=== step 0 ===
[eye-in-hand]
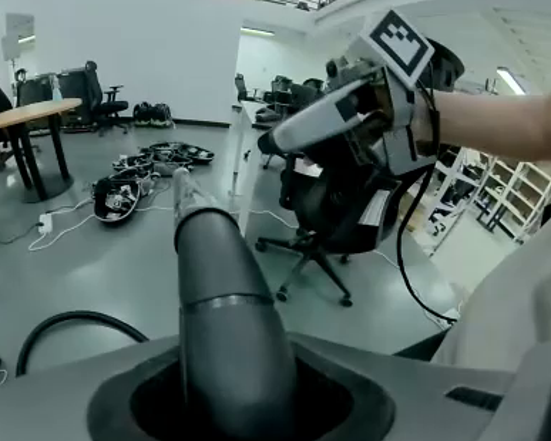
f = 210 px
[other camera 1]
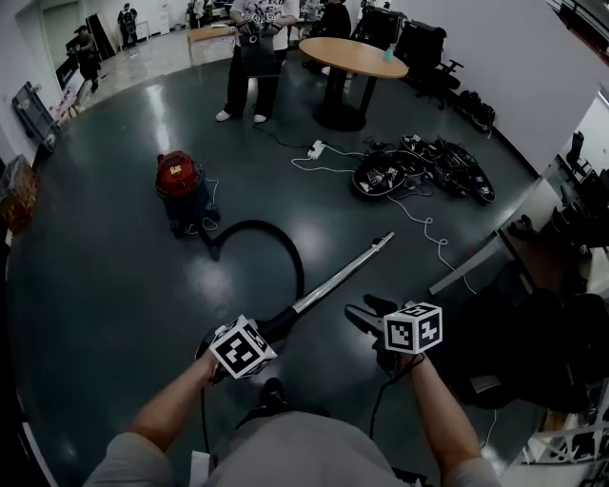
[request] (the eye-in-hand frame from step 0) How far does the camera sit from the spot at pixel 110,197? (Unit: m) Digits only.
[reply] 1.26
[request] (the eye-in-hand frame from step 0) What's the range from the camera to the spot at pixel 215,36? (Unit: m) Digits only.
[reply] 2.96
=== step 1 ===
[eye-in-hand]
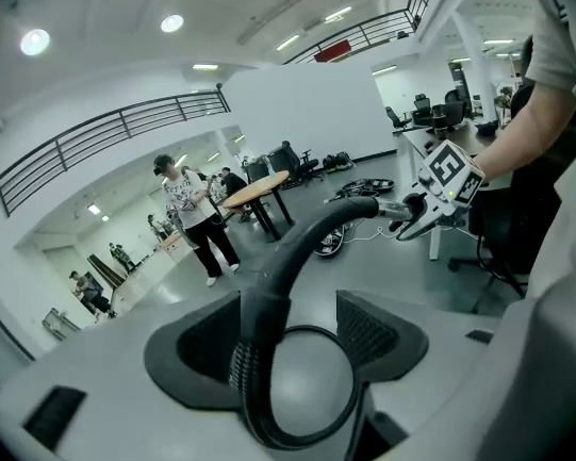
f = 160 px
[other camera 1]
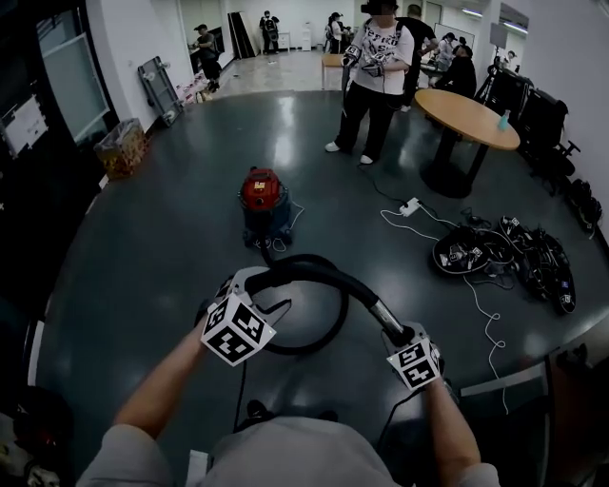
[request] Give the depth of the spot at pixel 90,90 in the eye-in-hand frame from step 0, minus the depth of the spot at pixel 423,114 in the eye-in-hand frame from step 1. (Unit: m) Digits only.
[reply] -1.07
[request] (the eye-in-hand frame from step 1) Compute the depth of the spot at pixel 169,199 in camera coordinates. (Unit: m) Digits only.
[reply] 1.54
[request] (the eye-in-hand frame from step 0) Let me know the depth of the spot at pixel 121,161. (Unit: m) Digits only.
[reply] 1.80
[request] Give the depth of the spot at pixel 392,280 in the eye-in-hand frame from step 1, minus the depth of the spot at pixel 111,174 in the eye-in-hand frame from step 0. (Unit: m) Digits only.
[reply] -0.72
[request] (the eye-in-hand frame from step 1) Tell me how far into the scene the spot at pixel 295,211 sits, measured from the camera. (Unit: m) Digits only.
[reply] 2.82
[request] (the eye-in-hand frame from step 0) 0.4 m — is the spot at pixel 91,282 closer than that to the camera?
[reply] No
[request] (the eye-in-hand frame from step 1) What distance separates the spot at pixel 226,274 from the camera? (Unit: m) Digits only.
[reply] 2.09
